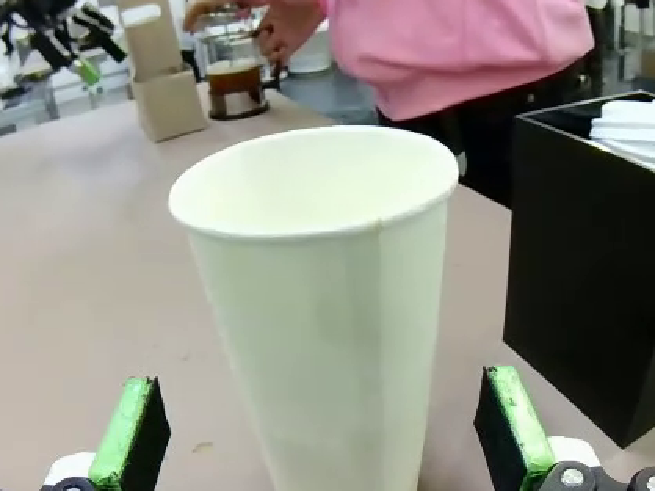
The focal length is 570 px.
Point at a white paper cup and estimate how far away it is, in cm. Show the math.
Position in the image: (314, 196)
Edge pixels: (275, 487), (321, 129)
Size in the image = sqrt((321 - 275)**2 + (487 - 129)**2) = 361 px
True size ~ 14.3 cm
Distance from the camera = focal length * true size / size in the image = 570 * 14.3 / 361 = 22.6 cm
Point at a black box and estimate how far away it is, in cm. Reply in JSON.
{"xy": [635, 273], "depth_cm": 21.4}
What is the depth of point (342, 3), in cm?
69.6
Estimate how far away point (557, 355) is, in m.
0.282
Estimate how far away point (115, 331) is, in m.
0.397
